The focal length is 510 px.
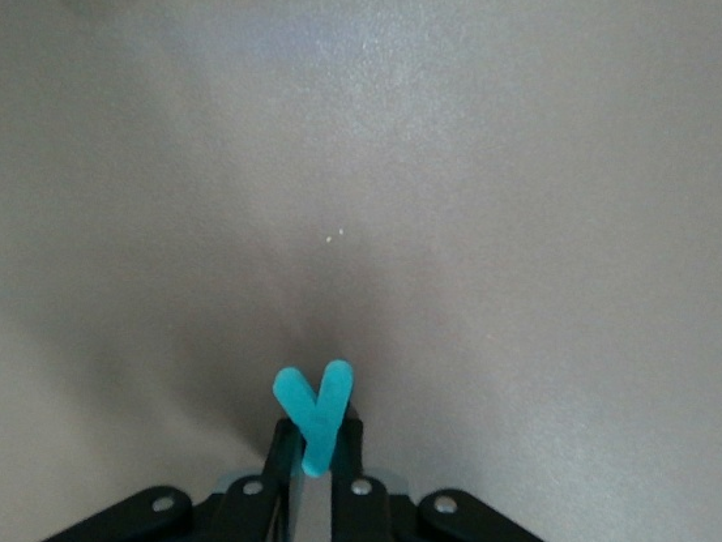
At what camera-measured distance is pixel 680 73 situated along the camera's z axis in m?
0.148

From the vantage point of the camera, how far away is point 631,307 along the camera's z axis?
0.514 ft

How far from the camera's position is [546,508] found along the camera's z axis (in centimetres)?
16.4

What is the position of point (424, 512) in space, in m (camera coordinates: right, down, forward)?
(0.014, 0.052, 0.109)

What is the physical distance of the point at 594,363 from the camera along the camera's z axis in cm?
15.8

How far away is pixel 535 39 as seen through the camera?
0.477ft

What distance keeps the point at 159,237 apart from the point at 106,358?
41 millimetres

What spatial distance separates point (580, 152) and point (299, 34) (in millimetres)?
89

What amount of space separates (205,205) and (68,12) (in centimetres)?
6.5

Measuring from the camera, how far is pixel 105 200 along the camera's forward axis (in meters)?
0.145

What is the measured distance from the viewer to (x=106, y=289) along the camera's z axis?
149mm

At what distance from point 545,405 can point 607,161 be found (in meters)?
0.077

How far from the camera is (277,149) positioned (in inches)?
5.74

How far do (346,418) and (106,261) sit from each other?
0.086 metres

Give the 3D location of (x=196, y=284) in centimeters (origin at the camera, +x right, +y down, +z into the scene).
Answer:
(-4.9, 0.4, 15.0)

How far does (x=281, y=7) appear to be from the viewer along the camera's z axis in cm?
14.1

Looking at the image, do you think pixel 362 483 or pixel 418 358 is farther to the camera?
pixel 418 358

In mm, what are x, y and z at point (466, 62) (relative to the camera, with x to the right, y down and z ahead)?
(30, -60, 145)

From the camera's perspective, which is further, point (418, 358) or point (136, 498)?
point (418, 358)

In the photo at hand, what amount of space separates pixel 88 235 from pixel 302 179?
0.065 meters

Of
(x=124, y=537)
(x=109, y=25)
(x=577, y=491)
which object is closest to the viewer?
(x=124, y=537)

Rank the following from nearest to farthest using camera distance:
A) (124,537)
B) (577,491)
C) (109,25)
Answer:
(124,537) → (109,25) → (577,491)

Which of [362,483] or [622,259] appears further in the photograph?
[622,259]
